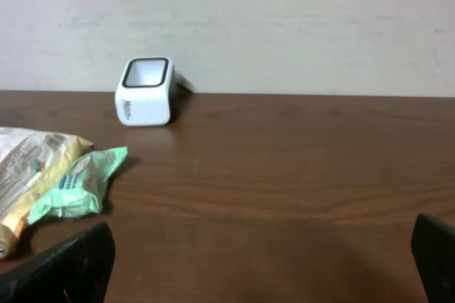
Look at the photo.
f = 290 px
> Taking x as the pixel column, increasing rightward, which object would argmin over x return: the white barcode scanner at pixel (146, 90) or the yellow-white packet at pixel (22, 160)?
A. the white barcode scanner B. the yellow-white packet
B. the yellow-white packet
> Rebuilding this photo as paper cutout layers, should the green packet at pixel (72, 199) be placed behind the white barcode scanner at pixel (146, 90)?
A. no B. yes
A. no
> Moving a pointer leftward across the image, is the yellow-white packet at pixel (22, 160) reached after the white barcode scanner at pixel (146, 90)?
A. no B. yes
B. yes
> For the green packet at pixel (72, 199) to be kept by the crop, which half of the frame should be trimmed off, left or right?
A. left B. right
B. right
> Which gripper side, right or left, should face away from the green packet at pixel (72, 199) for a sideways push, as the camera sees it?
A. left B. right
B. right
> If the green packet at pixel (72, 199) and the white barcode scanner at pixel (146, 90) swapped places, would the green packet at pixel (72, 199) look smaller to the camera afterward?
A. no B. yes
B. yes
